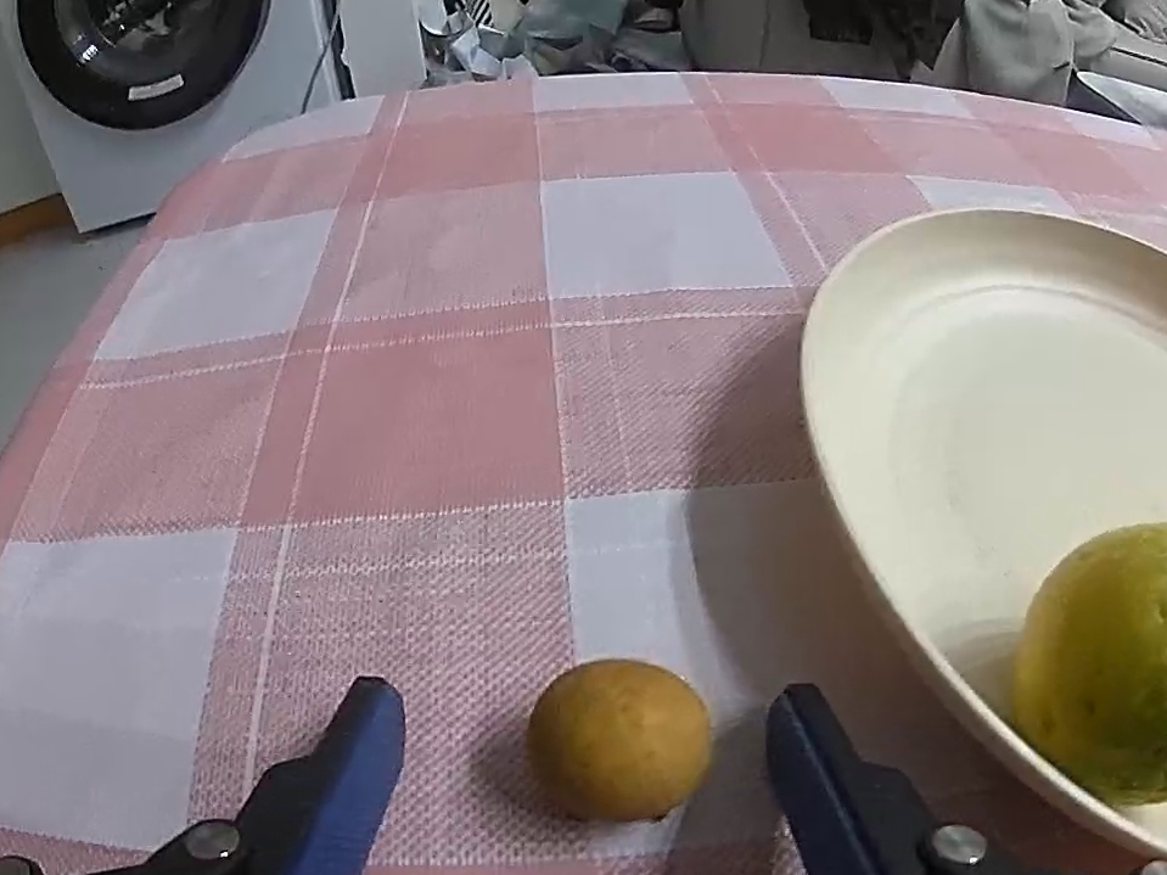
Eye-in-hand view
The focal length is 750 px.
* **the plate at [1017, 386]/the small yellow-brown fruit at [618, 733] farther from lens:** plate
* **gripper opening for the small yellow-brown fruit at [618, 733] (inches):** 1.1
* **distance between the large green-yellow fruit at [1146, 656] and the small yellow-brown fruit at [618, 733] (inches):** 3.1
